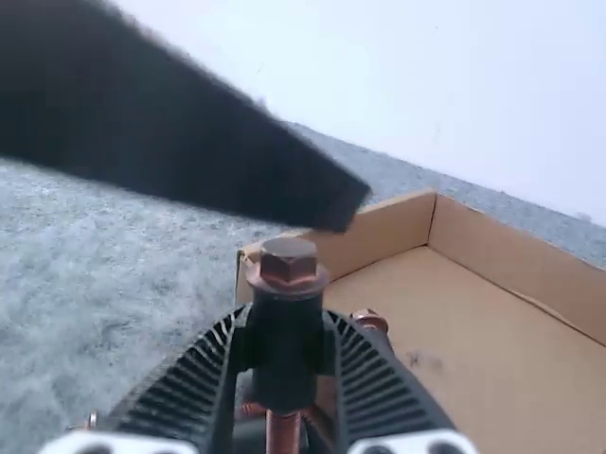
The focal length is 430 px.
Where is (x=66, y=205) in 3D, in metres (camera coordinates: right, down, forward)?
(-0.167, -0.015, 0.293)

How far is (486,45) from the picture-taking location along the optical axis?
411mm

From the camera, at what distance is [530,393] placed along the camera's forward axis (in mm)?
215

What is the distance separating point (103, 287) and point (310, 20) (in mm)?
390

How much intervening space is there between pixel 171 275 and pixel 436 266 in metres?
0.18

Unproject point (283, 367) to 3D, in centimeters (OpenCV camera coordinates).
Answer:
(-0.8, 3.7, 11.4)

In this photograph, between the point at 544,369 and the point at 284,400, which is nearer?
the point at 284,400

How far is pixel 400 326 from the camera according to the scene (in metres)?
0.24

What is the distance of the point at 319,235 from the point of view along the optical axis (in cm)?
24.3

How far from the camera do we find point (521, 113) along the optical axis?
1.375 feet

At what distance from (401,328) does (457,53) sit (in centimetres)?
31.1

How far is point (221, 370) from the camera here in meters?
0.10

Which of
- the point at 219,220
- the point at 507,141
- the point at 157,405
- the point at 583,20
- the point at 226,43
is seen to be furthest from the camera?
the point at 226,43

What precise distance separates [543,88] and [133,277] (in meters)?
0.39

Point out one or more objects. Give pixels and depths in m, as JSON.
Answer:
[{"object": "upright black cylindrical sleeve", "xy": [285, 370], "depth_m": 0.114}, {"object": "copper hex-head bolt", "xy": [286, 264], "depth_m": 0.106}]

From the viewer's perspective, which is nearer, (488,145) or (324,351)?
(324,351)

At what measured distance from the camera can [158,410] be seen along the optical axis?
82 mm

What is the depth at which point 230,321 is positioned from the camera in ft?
0.38
